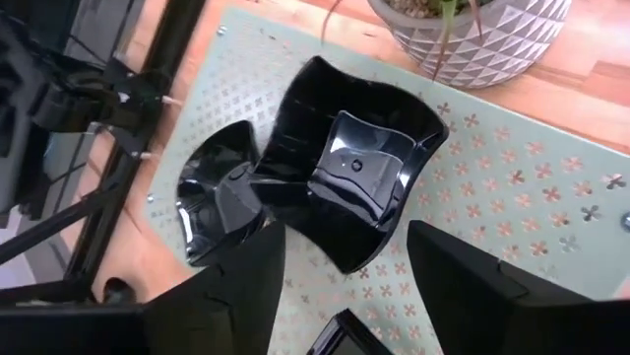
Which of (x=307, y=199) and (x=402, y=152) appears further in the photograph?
(x=307, y=199)

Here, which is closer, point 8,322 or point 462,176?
point 8,322

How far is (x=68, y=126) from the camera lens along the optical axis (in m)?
0.460

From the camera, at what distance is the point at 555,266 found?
0.141 metres

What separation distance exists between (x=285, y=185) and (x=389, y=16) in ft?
0.425

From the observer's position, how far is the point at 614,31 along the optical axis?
242mm

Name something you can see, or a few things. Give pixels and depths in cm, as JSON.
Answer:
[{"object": "wavy plate", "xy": [345, 177], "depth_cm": 18.3}]

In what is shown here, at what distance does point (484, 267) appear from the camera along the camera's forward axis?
7.0cm

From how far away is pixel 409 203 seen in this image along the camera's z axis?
0.587 ft

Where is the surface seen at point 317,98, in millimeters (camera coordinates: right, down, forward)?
(-2, -45, 181)

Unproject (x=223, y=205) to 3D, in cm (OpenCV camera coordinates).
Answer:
(-6.7, 1.9, 22.1)

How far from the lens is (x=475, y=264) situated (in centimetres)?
7.2

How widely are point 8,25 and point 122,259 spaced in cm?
39.9

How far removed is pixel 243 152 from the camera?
21.3 cm

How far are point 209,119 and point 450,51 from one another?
0.640 ft

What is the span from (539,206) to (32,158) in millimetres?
1007

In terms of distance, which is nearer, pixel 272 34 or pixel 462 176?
pixel 462 176

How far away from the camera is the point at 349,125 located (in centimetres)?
18.7
